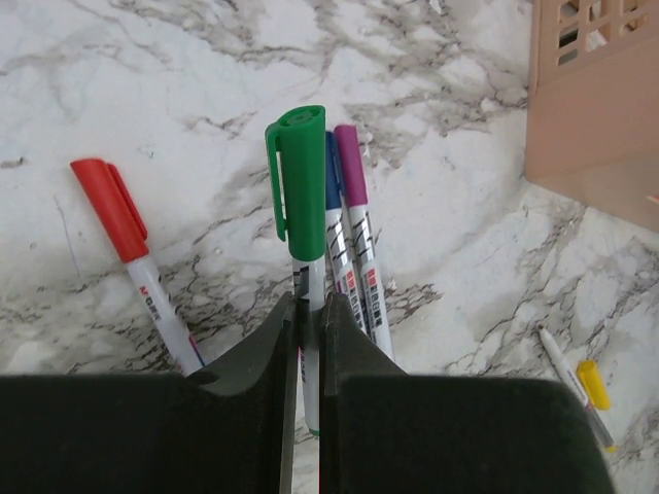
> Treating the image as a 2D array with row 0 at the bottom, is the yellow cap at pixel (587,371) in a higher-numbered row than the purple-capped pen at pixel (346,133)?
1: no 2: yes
1
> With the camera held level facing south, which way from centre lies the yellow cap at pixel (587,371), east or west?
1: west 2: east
1
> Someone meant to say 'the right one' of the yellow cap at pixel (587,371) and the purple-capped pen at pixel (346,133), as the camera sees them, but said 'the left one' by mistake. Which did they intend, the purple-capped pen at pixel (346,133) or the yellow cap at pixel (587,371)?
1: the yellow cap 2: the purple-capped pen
1
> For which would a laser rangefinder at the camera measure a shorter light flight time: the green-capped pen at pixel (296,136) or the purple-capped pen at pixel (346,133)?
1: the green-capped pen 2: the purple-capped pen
1
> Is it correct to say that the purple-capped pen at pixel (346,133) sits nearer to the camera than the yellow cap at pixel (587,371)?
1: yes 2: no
1
